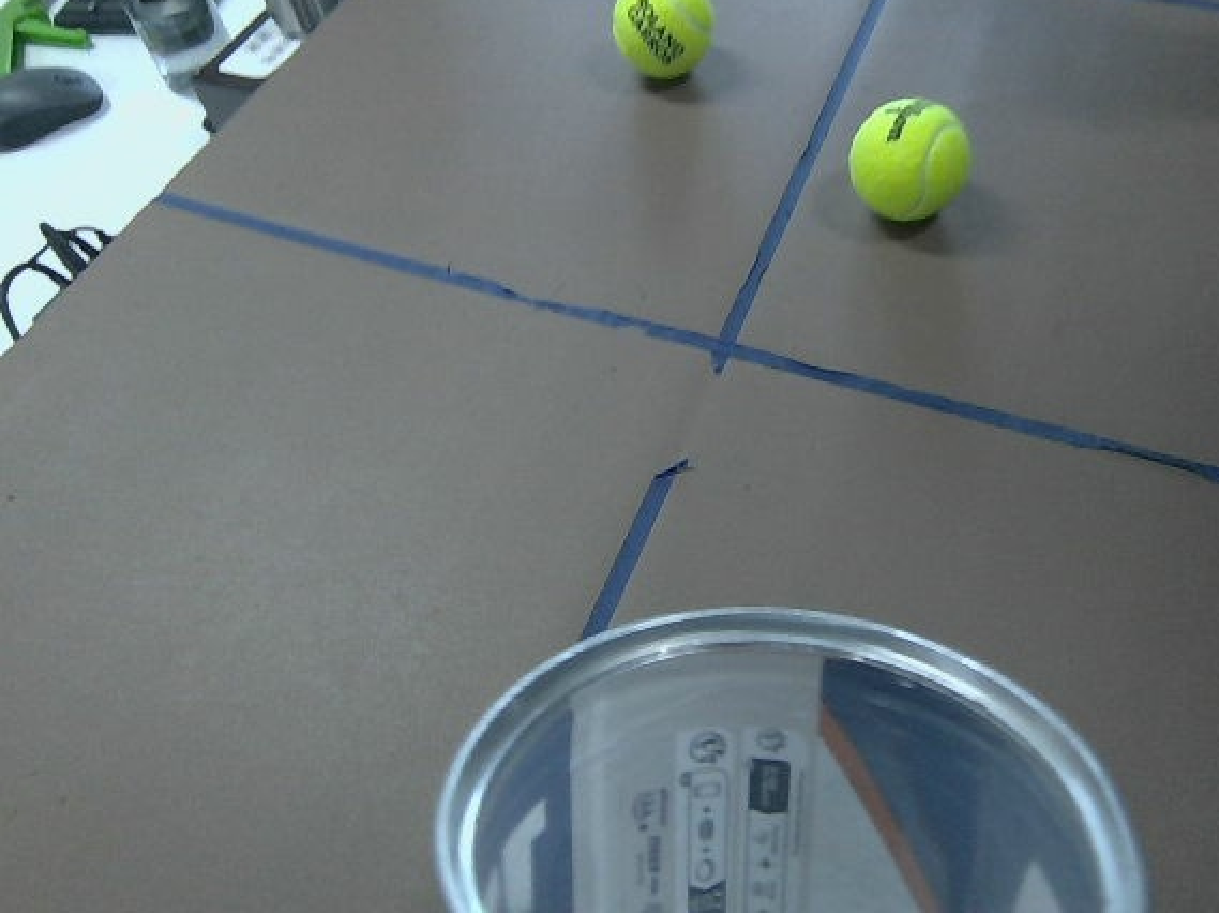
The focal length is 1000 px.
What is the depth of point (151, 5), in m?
0.812
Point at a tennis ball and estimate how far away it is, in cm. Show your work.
Location: (911, 151)
Opposite edges: (866, 201), (953, 114)
Size in pixels = √((953 − 866)² + (201 − 114)²) = 123 px
Physical size ≈ 6.8 cm
Distance = focal length × physical size / size in pixels = 1000 × 6.8 / 123 = 55.3 cm
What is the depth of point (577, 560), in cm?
47.7
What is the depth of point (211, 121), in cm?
82.2
